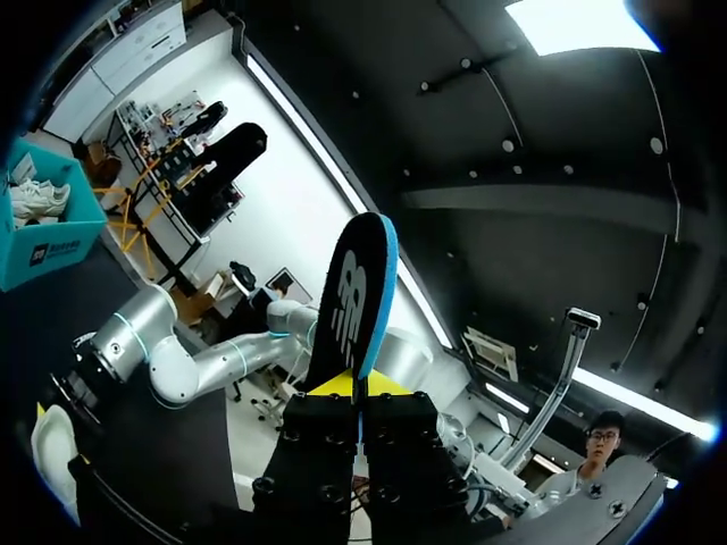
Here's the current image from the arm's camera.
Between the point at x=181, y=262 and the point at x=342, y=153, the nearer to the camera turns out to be the point at x=181, y=262.
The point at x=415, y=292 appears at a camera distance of 3.8 meters.
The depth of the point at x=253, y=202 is 2.7 meters.
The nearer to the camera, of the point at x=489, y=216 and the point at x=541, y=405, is the point at x=489, y=216.
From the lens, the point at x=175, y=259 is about 2.4 meters away.
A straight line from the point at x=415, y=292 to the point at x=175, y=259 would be 3.6 meters long.
